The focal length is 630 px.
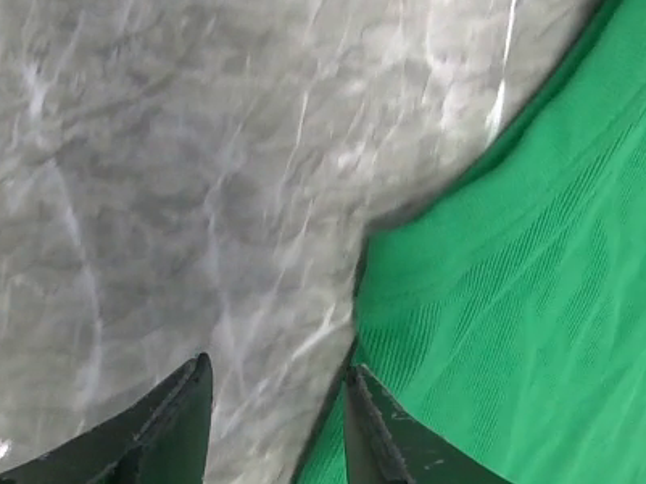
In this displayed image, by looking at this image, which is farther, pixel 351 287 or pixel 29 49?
pixel 351 287

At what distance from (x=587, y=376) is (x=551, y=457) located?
41mm

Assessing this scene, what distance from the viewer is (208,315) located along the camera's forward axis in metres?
0.170

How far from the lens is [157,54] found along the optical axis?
0.142 meters

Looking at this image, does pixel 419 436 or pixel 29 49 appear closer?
pixel 419 436

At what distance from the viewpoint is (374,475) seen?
0.282 ft

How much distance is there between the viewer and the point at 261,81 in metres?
0.156

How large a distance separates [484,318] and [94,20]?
15.1 centimetres

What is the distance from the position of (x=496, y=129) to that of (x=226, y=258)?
9.4cm

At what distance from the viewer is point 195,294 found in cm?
16.6

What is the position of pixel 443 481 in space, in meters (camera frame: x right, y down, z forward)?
(0.015, 0.031, 0.079)

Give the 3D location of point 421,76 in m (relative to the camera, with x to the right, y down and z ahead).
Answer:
(0.027, -0.045, 0.179)

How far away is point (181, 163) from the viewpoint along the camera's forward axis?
0.153m

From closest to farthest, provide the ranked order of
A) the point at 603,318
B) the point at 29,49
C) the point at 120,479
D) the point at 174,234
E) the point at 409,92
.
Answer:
1. the point at 120,479
2. the point at 29,49
3. the point at 174,234
4. the point at 409,92
5. the point at 603,318

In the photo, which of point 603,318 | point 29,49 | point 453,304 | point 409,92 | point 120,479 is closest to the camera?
point 120,479

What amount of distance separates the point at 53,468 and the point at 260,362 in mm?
106

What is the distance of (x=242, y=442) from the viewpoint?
0.190 meters

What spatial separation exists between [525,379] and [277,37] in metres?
0.164

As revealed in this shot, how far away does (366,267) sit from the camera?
0.186 meters

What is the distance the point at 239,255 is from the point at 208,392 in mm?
42

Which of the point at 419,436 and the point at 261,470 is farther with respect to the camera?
the point at 261,470

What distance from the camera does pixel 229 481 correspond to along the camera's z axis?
19.3cm

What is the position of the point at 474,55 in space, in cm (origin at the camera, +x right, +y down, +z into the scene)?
(4.3, -5.2, 18.6)
